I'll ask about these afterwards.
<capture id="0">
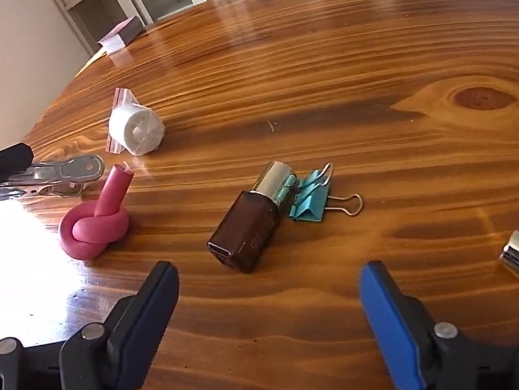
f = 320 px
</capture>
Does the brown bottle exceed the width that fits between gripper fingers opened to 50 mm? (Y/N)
N
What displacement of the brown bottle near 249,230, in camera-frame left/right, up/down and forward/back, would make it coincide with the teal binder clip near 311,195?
31 mm right, then 16 mm up, then 8 mm forward
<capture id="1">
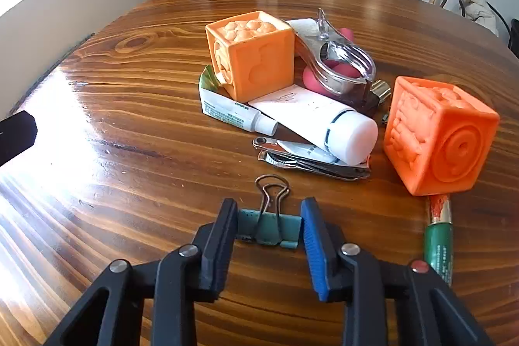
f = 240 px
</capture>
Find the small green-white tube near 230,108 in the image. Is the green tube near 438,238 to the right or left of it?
Right
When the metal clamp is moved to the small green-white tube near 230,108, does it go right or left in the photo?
Left
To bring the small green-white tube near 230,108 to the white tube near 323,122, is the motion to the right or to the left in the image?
Right
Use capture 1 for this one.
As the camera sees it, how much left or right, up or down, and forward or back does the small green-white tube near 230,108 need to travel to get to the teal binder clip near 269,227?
26 mm right, then 66 mm down, then 47 mm back
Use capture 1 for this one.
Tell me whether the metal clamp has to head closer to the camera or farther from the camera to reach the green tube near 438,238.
Closer
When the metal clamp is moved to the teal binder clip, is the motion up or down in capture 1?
Down
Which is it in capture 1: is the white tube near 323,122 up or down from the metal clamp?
Down
